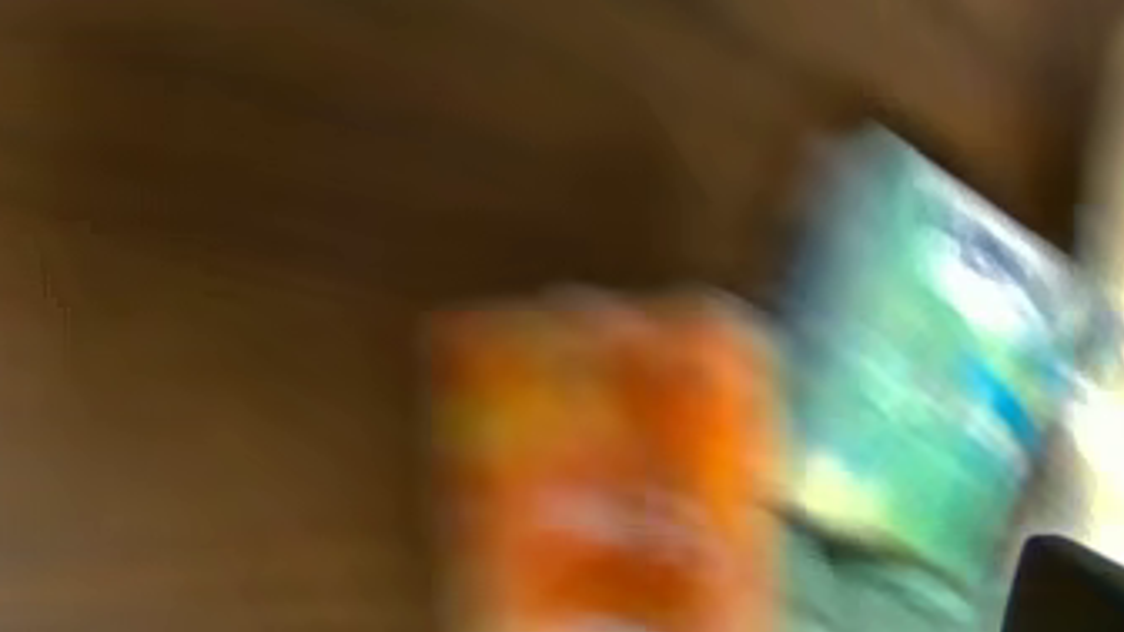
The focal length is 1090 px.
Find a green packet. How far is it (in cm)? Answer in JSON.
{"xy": [934, 316], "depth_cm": 20.5}
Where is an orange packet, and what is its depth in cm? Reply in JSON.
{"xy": [607, 392], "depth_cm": 18.2}
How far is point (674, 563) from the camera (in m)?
0.178
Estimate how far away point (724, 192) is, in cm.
22.8
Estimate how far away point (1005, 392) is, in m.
0.209
